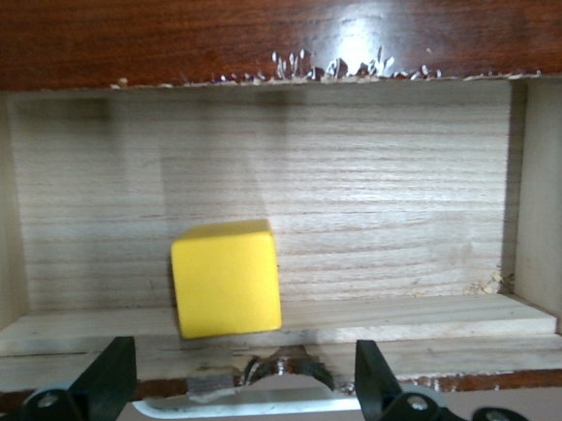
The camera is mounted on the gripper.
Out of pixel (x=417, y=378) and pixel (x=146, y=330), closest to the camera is pixel (x=417, y=378).
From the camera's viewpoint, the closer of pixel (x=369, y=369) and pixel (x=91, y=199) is pixel (x=369, y=369).
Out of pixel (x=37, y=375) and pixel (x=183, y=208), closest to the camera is pixel (x=37, y=375).
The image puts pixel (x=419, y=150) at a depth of 0.224 meters.
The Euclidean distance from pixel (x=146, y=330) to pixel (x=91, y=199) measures 0.083 meters.
